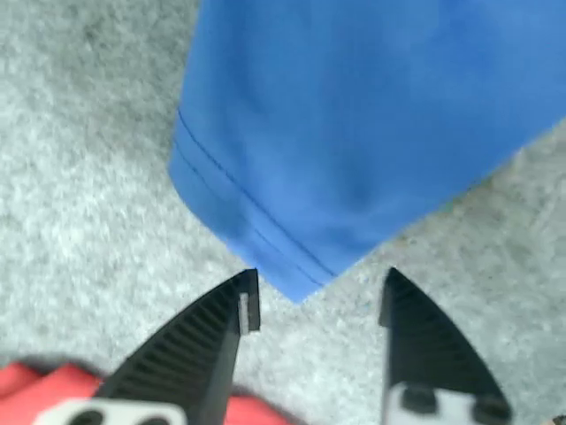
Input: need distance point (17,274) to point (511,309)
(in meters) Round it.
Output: The 3D distance between point (17,274) and point (511,309) comes to 0.21 m.
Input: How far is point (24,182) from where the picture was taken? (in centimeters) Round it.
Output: The depth of point (24,182) is 13 cm.
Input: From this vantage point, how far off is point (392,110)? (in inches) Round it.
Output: The estimated depth of point (392,110) from the camera is 5 in.
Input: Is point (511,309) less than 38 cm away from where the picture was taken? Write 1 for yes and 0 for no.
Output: 1
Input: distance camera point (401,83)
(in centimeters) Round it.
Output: Along the camera's viewing axis, point (401,83) is 13 cm out.
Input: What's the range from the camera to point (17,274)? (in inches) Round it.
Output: Point (17,274) lies at roughly 6 in from the camera.
